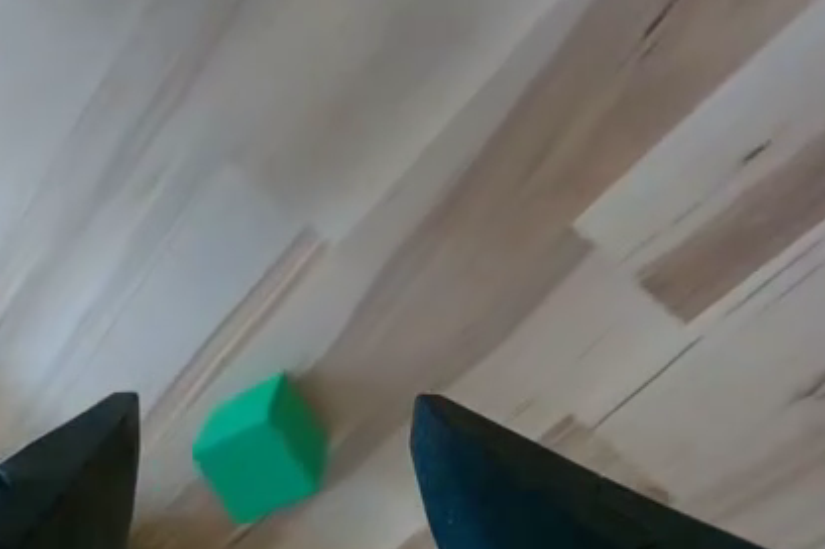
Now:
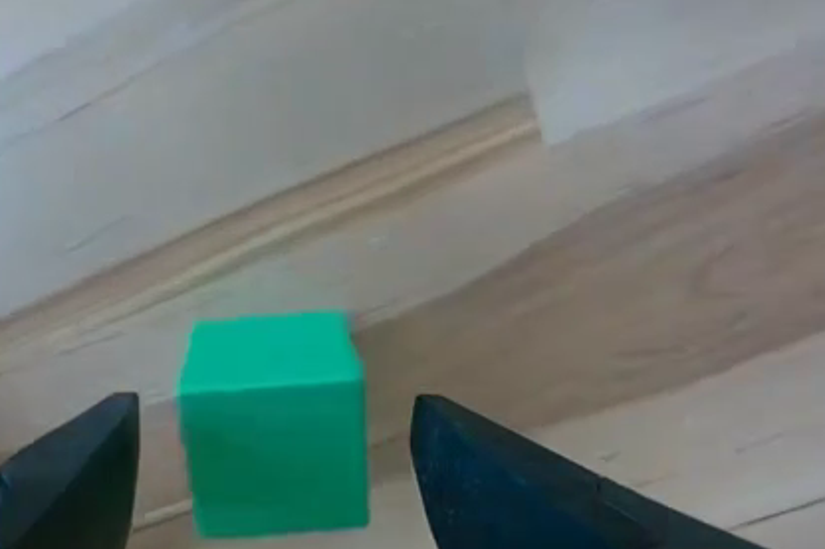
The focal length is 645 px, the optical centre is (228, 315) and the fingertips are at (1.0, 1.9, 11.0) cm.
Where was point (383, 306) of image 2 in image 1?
[301, 363]
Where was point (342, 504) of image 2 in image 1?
[283, 486]
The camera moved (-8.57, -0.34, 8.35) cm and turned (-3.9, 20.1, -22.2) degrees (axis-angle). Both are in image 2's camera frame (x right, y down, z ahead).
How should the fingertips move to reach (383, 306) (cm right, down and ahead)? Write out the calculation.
Same point in image 1: (301, 363)
Lens distortion: small
With the camera's turn undone = (301, 363) rotated by (3.9, -20.1, 22.2) degrees = (61, 300)
Shift in x = 61 - 383 = -322 px
Pixels from centre = 61 - 228 = -167 px
Depth = (focal length * move right - pixels from centre * move ahead) / shift = (645 * (-8.57) - (-167) * 8.35) / (-322) = (-5527.65 - (-1394.45)) / (-322) = -4133.2 / (-322) = 12.8 cm
Right of the camera = (x - centre x) * depth / focal length = (383 - 228) * 12.8 / 645 = 3.1 cm
Down from the camera = (y - centre y) * depth / focal length = (306 - 315) * 12.8 / 645 = -0.2 cm
Offset = (right, down, depth) - fingertips = (3.1, -0.2, 12.8) - (1.0, 1.9, 11.0) = (2.1, -2.1, 1.8) cm
Would closing now pinch that exact spot? no
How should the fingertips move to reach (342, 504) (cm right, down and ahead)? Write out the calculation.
Same point in image 1: (283, 486)
Lens distortion: small
With the camera's turn undone = (283, 486) rotated by (3.9, -20.1, 22.2) degrees = (-5, 411)
Shift in x = -5 - 342 = -347 px
Pixels from centre = -5 - 228 = -233 px
Depth = (focal length * move right - pixels from centre * move ahead) / shift = (645 * (-8.57) - (-233) * 8.35) / (-347) = (-5527.65 - (-1945.55)) / (-347) = -3582.1 / (-347) = 10.3 cm
Right of the camera = (x - centre x) * depth / focal length = (342 - 228) * 10.3 / 645 = 1.8 cm
Down from the camera = (y - centre y) * depth / focal length = (504 - 315) * 10.3 / 645 = 3.0 cm
Offset = (right, down, depth) - fingertips = (1.8, 3.0, 10.3) - (1.0, 1.9, 11.0) = (0.8, 1.1, -0.7) cm
Would closing now pinch that exact spot? yes
